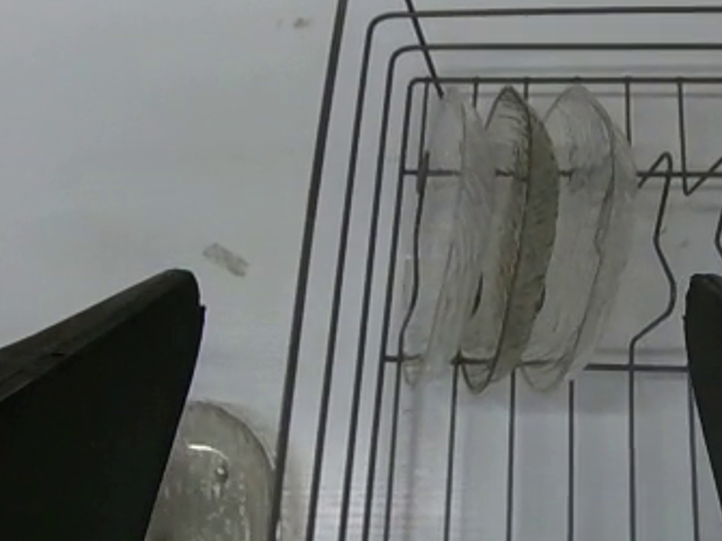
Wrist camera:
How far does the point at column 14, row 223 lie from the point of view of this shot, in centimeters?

Approximately 56.8 cm.

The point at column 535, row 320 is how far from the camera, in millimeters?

The camera is 387 mm from the point at column 535, row 320.

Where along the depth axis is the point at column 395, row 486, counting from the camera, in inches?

18.2 in.

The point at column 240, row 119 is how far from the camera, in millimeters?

553 mm.

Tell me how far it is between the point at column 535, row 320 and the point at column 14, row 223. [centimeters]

It comes to 35.4 cm.

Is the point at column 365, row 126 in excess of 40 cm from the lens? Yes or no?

yes

